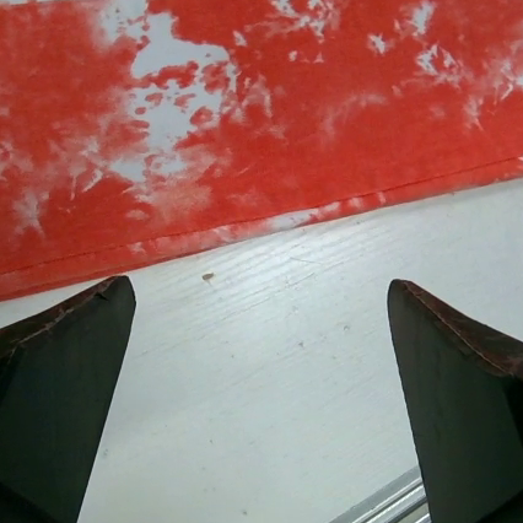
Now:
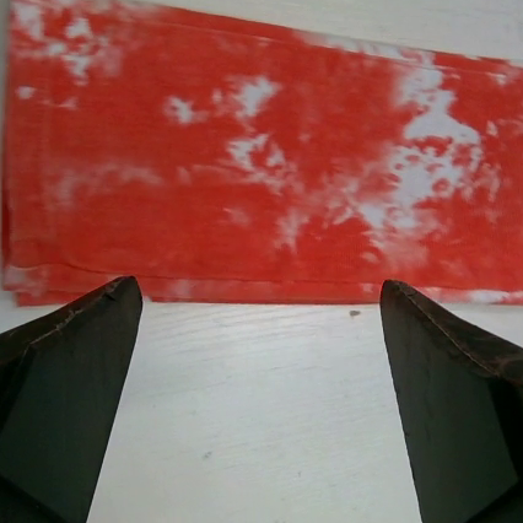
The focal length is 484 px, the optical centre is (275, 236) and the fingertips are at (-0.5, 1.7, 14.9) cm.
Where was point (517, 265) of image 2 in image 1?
[327, 176]
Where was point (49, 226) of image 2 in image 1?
out of view
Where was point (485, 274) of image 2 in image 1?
[286, 196]
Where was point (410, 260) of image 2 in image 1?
[189, 205]
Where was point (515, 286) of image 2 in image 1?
[326, 200]
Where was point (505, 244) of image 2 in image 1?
[305, 158]
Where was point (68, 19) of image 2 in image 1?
out of view
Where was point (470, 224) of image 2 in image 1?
[255, 147]
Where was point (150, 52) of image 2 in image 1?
out of view
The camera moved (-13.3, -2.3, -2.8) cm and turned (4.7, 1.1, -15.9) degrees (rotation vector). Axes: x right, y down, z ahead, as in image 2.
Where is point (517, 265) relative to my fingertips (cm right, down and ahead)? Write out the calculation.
Match in image 1: (327, 176)
Lens distortion: small
Without the rotation = (327, 176) rotated by (-4.7, -1.1, 15.9) degrees = (326, 231)
Disparity in x = 326 − 517 = -191 px
Pixels from centre = 326 − 275 = 51 px
Depth = (focal length × move right − pixels from centre × move ahead) ÷ disparity = (484 × (-13.3) − 51 × (-2.8)) ÷ (-191) = (-6437.2 − (-142.8)) ÷ (-191) = -6294.4 ÷ (-191) = 33.0 cm
Right of the camera = (x − centre x) × depth ÷ focal length = (517 − 275) × 33.0 ÷ 484 = 16.5 cm
Down from the camera = (y − centre y) × depth ÷ focal length = (265 − 236) × 33.0 ÷ 484 = 2.0 cm
From the fingertips = (right, down, depth) − fingertips = (16.5, 2.0, 33.0) − (-0.5, 1.7, 14.9) = (17.0, 0.3, 18.1) cm
Is that point where the fingertips would close? no
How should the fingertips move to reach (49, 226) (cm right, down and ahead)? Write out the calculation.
Match in image 1: out of view, so can't triangulate
Depth by eye ≈ 22.8 cm
Right of the camera = (x − centre x) × depth ÷ focal length = (49 − 275) × 22.8 ÷ 484 = -10.6 cm
Down from the camera = (y − centre y) × depth ÷ focal length = (226 − 236) × 22.8 ÷ 484 = -0.5 cm
From the fingertips = (right, down, depth) − fingertips = (-10.6, -0.5, 22.8) − (-0.5, 1.7, 14.9) = (-10.1, -2.2, 7.9) cm
Is that point where the fingertips would close? no
